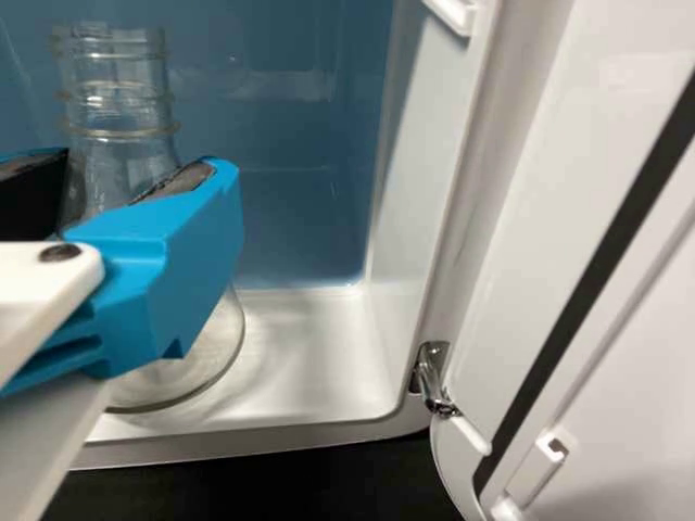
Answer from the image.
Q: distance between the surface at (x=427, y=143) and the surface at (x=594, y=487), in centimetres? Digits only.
11.7
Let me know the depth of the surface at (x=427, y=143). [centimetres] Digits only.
15.6
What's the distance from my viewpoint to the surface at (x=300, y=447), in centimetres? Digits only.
22.5
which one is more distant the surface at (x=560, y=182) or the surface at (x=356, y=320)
surface at (x=356, y=320)
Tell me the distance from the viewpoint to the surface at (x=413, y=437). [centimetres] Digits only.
23.7
